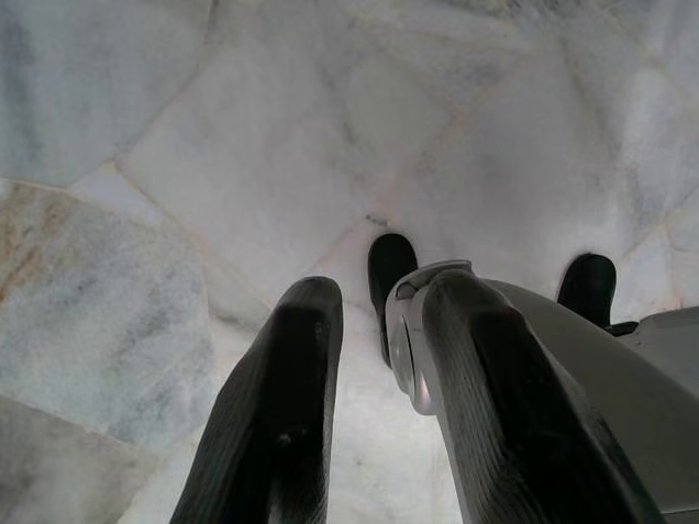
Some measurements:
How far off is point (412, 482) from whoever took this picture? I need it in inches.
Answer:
26.6 inches
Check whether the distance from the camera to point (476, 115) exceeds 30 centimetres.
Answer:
yes
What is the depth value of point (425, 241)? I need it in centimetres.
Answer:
64.8 centimetres
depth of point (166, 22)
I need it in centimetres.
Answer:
64.4 centimetres
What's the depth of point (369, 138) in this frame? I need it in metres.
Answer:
0.642 metres
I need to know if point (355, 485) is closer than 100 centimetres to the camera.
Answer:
yes
